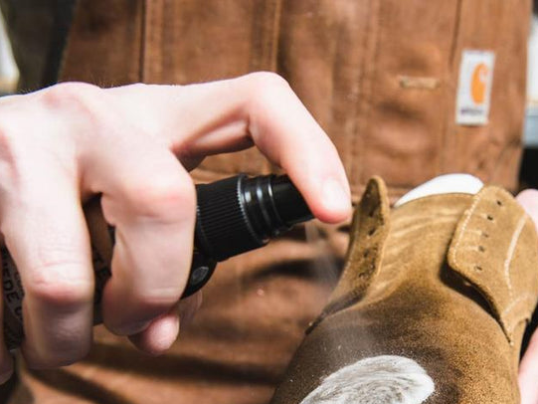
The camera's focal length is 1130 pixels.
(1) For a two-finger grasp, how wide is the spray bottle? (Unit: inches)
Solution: 1.5
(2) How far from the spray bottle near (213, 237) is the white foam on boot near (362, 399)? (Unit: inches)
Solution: 3.5
